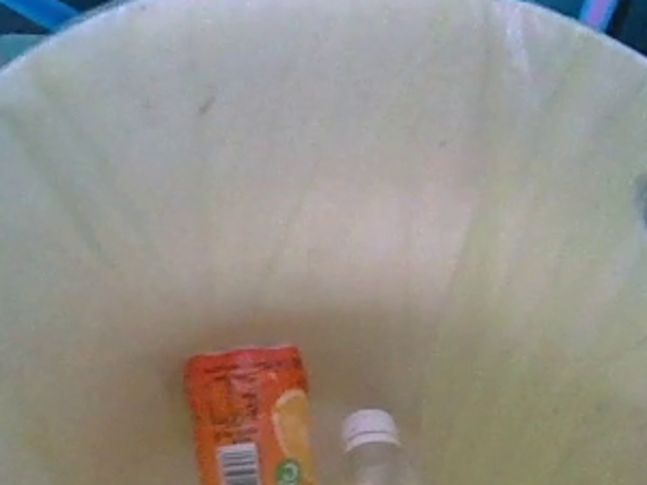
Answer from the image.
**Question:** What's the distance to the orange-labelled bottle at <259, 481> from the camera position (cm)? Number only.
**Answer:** 39.6

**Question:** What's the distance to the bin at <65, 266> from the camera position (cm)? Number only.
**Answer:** 28.3

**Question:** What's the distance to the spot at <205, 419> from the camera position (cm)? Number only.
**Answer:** 40.8

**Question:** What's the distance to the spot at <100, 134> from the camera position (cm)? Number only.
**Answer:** 27.7

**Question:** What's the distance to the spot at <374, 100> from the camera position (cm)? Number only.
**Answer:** 31.2

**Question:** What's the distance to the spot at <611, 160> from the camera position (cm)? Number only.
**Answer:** 29.5

